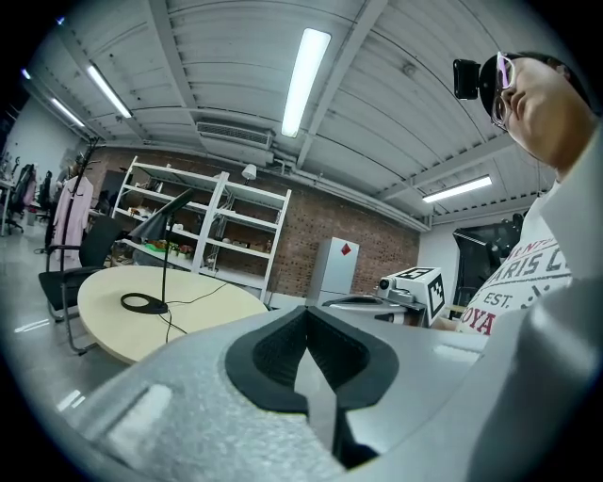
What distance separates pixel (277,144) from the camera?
2.16 m, roughly.
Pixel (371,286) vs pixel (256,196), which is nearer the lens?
Pixel (256,196) is nearer the lens.
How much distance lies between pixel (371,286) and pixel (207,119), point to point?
Approximately 4.46 m.
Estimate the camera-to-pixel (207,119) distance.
Approximately 1.66 m.
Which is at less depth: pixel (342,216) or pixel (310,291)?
Going with pixel (310,291).
